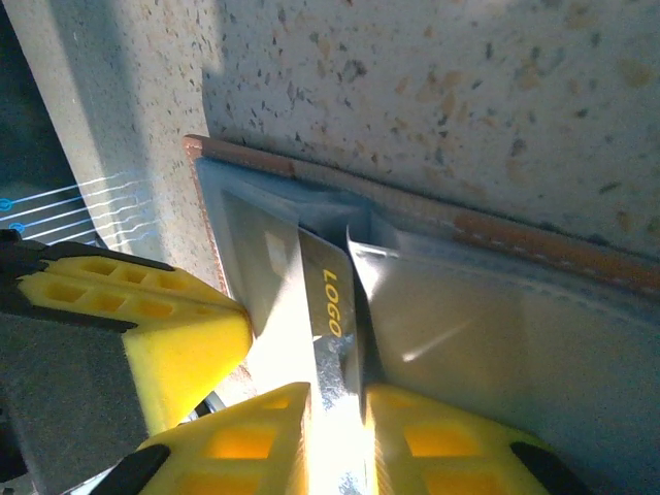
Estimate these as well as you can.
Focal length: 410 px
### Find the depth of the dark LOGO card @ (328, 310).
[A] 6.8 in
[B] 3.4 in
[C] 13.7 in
B

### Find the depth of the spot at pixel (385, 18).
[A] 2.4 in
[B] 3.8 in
A

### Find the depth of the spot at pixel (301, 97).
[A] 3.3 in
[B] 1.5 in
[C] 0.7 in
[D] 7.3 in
A

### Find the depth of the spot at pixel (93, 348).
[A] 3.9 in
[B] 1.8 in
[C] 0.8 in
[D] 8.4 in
A

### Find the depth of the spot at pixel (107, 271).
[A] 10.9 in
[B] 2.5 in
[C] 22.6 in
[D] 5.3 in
D

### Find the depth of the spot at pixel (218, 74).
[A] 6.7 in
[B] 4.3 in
B

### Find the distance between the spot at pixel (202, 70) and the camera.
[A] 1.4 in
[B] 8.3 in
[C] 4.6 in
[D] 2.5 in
C

